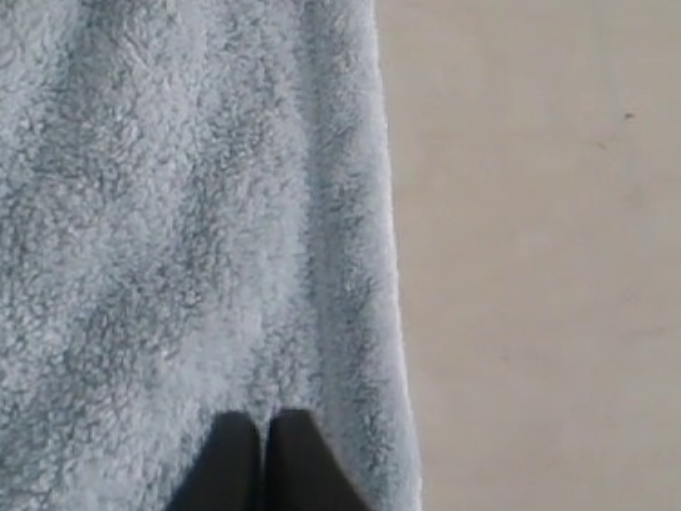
- Between pixel x=640, y=236 and pixel x=292, y=80, how far is it?
[A] 17.6 cm
[B] 10.0 cm
- B
- Of pixel x=290, y=459 and pixel x=317, y=124, which is a longer way from the camera?
[A] pixel x=317, y=124
[B] pixel x=290, y=459
- A
- Hey, which is nearer the camera, pixel x=118, y=417 or pixel x=640, y=236?
[A] pixel x=118, y=417
[B] pixel x=640, y=236
- A
- Let me know whether pixel x=484, y=321 is farther from the camera than 12 cm.
[A] No
[B] Yes
- B
- Estimate how far from the lens pixel x=292, y=80 is.
[A] 47.3 cm
[B] 22.7 cm
- B
